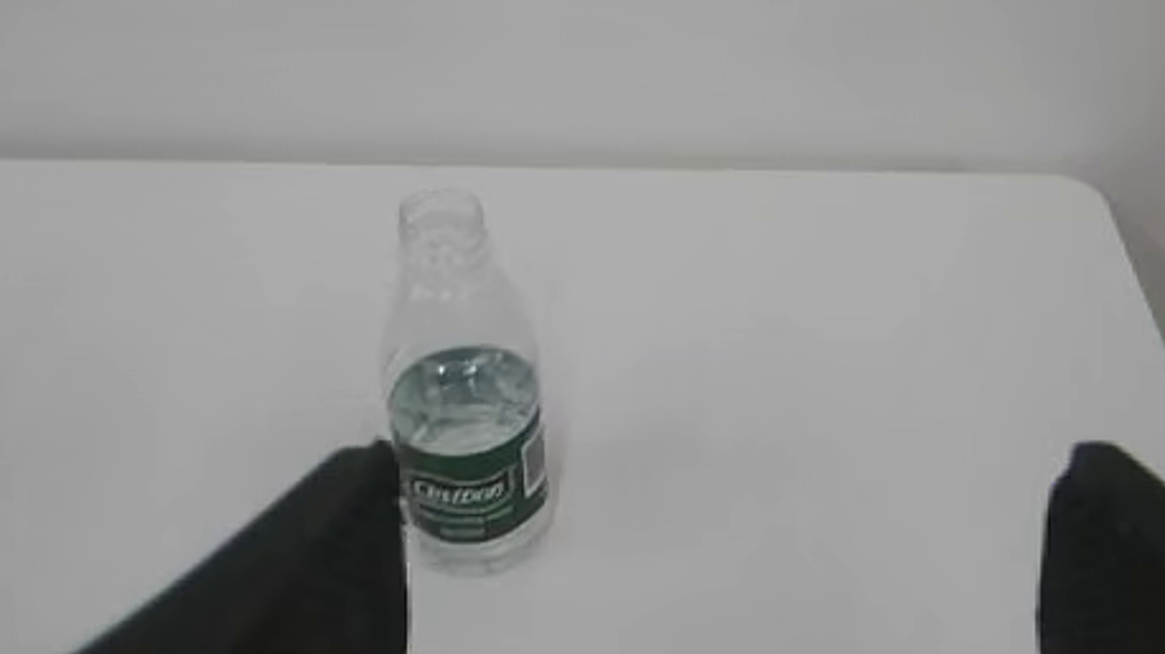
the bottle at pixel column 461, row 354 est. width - 6 cm
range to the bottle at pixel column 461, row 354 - 45 cm
